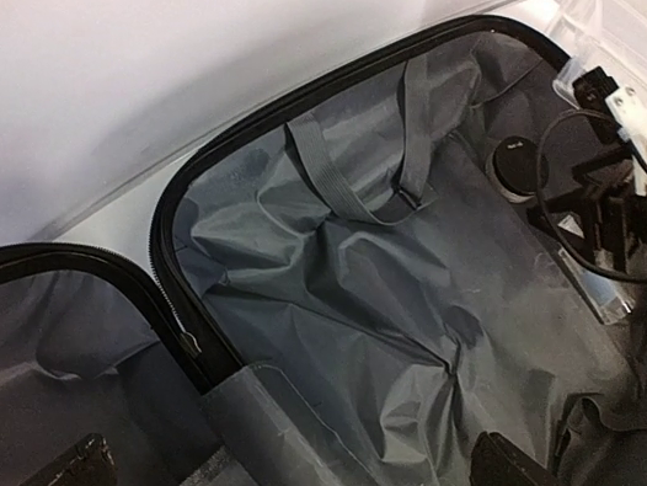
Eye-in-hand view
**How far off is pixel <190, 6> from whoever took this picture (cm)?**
Somewhere near 26.9 centimeters.

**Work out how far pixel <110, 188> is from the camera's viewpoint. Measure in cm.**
35.9 centimeters, roughly.

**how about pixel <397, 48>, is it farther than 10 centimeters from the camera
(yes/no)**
Yes.

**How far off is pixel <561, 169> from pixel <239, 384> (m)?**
Approximately 0.352 meters.

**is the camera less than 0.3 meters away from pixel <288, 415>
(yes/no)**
Yes.

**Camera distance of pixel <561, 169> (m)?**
The depth is 0.360 meters.

